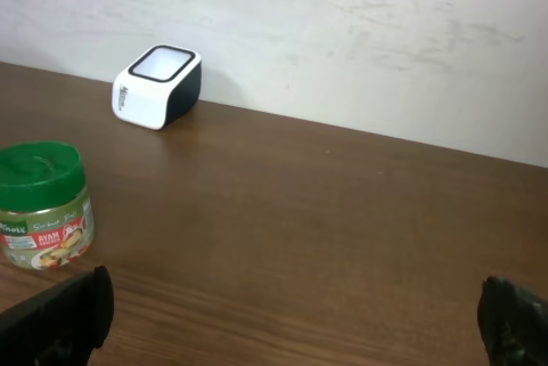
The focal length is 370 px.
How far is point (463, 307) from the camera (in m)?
0.33
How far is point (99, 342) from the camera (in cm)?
9.6
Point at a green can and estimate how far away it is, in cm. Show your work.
Pixel: (32, 172)
Opposite edges: (25, 142), (49, 267)
Size in the image = √((49 − 25)² + (267 − 142)²) = 127 px
Physical size ≈ 10.0 cm
Depth = focal length × physical size ÷ size in the image = 370 × 10.0 ÷ 127 = 29.1 cm
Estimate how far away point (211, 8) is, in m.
0.58
